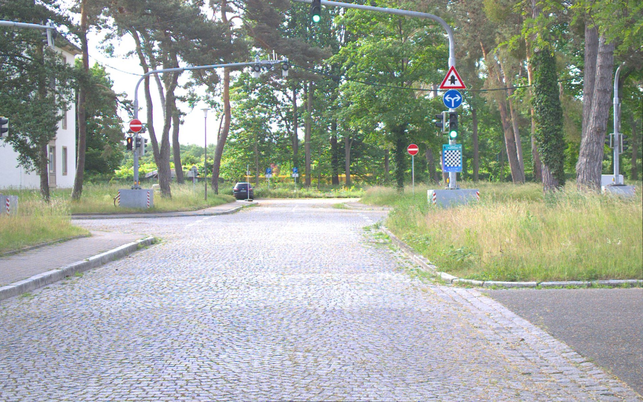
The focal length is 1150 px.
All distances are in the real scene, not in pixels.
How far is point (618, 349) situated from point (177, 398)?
438 centimetres

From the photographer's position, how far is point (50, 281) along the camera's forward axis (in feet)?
56.2

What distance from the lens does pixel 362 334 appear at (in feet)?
36.7

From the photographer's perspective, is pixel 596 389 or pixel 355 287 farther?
pixel 355 287

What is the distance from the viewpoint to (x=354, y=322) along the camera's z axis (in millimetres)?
11986

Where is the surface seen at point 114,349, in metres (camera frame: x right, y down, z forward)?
(-1.81, 1.34, 10.15)

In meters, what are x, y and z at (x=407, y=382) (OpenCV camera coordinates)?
(0.66, 1.38, 8.59)

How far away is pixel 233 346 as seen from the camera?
10.2 metres

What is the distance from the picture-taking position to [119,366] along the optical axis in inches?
363

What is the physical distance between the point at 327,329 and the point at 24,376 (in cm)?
345

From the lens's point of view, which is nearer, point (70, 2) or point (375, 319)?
point (375, 319)

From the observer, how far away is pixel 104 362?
9357 millimetres

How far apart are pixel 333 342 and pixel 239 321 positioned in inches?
70.8

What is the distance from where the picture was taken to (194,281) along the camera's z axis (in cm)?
1710

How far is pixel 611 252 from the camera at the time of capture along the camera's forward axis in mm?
17528

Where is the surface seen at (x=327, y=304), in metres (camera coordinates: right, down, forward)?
(0.10, 1.26, 13.49)

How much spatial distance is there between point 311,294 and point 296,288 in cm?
75

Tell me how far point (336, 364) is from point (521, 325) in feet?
12.2

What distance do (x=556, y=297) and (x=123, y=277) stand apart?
23.2ft

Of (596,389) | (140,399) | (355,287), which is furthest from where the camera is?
(355,287)

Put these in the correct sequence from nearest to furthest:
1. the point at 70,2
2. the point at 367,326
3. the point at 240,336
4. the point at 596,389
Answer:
1. the point at 596,389
2. the point at 240,336
3. the point at 367,326
4. the point at 70,2

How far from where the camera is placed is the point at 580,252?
17.3m

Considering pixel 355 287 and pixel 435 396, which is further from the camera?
pixel 355 287
